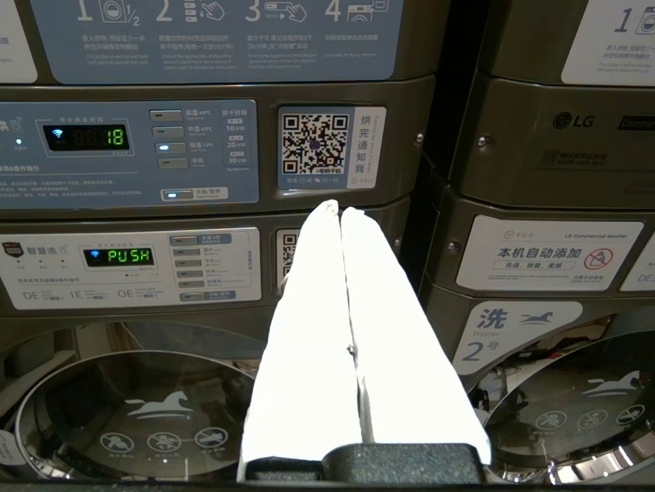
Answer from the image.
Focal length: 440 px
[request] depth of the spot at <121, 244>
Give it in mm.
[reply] It's 442 mm away.
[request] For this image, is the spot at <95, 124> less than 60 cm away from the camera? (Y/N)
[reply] Y.
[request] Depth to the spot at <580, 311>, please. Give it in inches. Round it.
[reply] Depth: 24 in.
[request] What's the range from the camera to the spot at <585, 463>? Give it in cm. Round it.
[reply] Roughly 87 cm.
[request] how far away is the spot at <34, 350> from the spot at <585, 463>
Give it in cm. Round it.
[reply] Estimated: 96 cm.
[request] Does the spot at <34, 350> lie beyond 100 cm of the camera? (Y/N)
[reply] N.
